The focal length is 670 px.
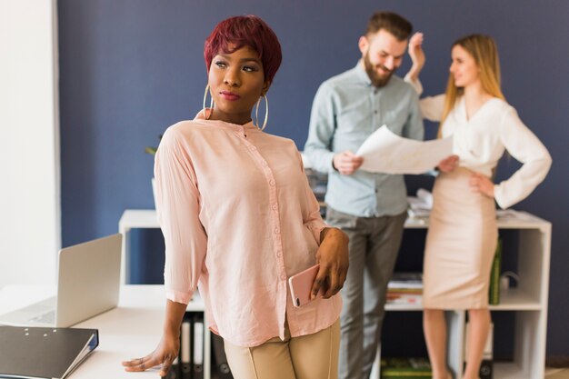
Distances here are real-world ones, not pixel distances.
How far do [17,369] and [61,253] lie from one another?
328 millimetres

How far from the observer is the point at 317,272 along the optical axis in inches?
54.9

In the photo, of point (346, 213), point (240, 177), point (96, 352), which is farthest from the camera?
point (346, 213)

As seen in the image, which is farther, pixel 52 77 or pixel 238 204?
pixel 52 77

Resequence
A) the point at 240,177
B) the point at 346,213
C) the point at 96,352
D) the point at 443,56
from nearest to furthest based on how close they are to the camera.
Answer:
the point at 240,177 → the point at 96,352 → the point at 346,213 → the point at 443,56

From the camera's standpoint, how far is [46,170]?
3094 mm

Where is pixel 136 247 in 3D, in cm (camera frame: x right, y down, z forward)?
(-73, 29, 329)

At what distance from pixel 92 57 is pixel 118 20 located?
0.21 m

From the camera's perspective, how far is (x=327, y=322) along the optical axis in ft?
4.71

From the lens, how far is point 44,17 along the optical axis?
3.00 m

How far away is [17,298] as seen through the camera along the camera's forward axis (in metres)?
2.08

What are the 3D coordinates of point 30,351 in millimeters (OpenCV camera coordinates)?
(-604, 385, 1589)

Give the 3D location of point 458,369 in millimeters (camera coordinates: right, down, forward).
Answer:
(797, 824, 3059)

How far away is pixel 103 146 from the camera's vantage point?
321cm

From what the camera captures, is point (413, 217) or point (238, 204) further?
point (413, 217)

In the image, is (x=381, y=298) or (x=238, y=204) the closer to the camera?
(x=238, y=204)

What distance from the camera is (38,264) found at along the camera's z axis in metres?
3.14

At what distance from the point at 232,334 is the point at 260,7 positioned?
2.15 meters

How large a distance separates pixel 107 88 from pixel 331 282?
6.95 ft

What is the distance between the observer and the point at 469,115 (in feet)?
9.10

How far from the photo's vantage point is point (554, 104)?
332 centimetres

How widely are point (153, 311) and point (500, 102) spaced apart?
1630 millimetres

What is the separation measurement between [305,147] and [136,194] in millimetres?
951
